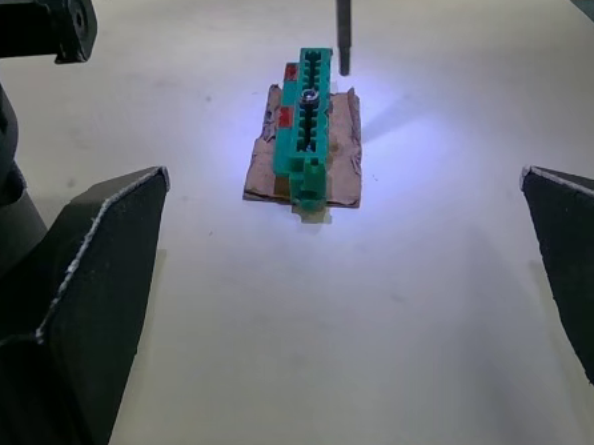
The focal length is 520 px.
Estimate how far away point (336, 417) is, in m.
0.093
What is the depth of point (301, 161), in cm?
11.9
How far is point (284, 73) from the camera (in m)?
0.164
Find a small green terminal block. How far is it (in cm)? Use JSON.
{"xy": [300, 159], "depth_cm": 11.9}
